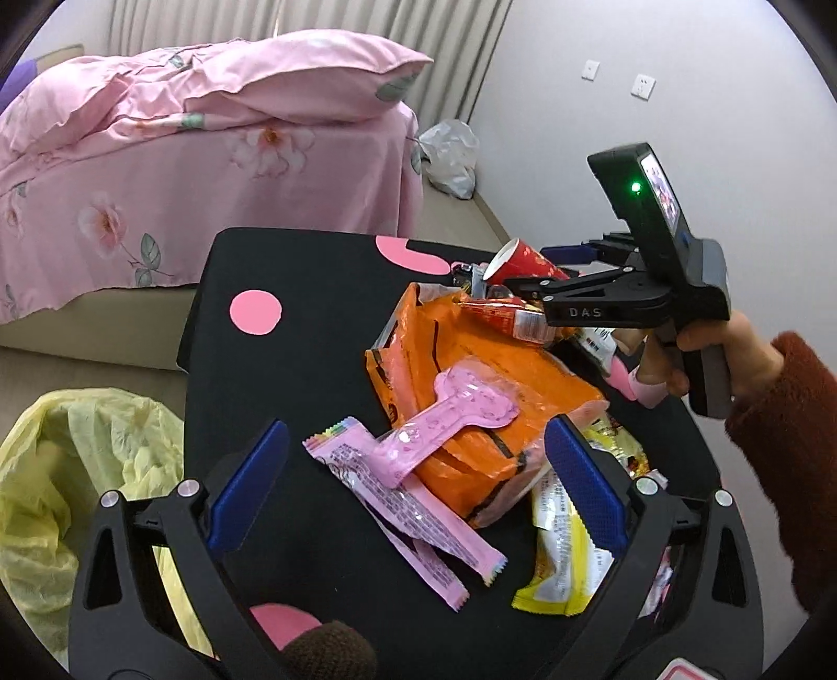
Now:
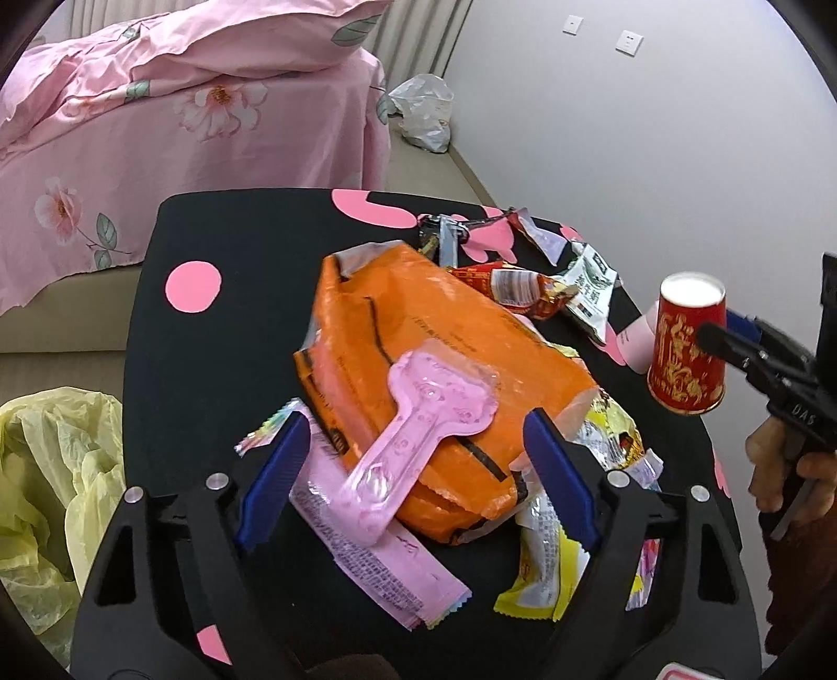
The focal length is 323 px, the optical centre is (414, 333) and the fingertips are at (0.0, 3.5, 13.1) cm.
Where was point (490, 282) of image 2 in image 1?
[514, 321]
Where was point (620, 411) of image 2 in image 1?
[627, 436]
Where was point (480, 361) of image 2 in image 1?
[510, 379]
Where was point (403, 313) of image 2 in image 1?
[455, 340]
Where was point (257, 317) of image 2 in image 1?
[315, 343]
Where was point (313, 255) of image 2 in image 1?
[362, 294]
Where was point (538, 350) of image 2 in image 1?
[561, 376]
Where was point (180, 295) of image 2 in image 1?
[243, 318]
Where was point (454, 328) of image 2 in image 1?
[494, 355]
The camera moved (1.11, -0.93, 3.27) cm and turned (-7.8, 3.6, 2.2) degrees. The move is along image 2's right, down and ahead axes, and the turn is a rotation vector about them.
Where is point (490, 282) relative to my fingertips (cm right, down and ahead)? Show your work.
In image 1: (514, 321)
Lens distortion: small
With the camera's turn undone = (514, 321) rotated by (7.8, -3.6, -2.2) degrees = (492, 274)
Parallax in y = 274 - 282 = -8 px, too small to triangulate
Depth ~ 20.3 cm
Right of the camera ~ 5.0 cm
Down from the camera ~ -3.4 cm
Offset = (right, down, depth) - fingertips = (5.0, -3.4, 20.3) - (0.0, 3.5, 13.1) = (5.0, -6.9, 7.2) cm
Between the fingers? no
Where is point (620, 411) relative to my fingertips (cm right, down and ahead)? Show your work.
In image 1: (627, 436)
Lens distortion: too large to triangulate
Depth ~ 19.8 cm
Right of the camera ~ 15.2 cm
Down from the camera ~ 5.7 cm
Offset = (right, down, depth) - fingertips = (15.2, 5.7, 19.8) - (0.0, 3.5, 13.1) = (15.2, 2.2, 6.7) cm
Between the fingers? no
